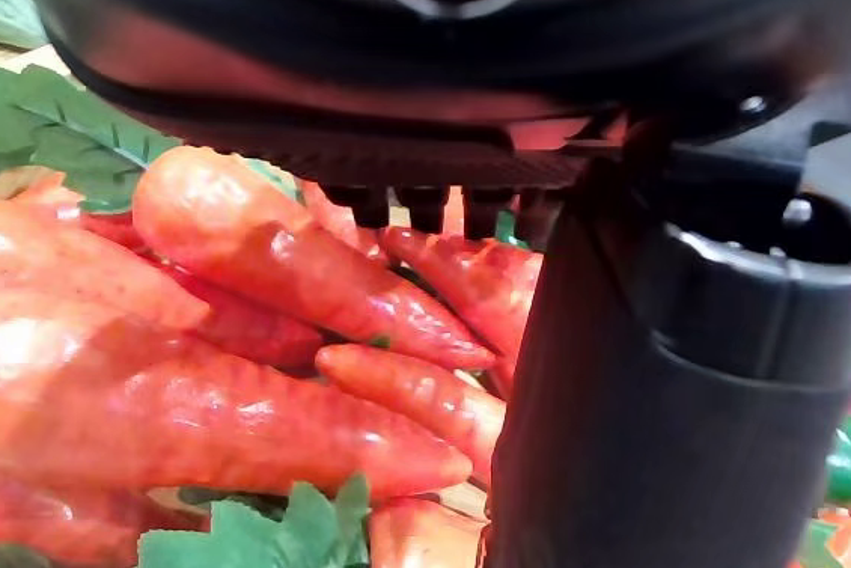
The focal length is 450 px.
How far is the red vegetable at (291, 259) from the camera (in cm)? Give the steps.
Physical size ≈ 12.2 cm
Edges: (144, 173), (475, 368)
Apparent size = √((475 - 144)² + (368 - 173)²) = 384 px
Distance from the camera = focal length · physical size / apparent size = 450 · 12.2 / 384 = 14.3 cm
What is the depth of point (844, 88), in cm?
5.6
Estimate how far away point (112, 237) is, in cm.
13.1
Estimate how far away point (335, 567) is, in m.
0.12
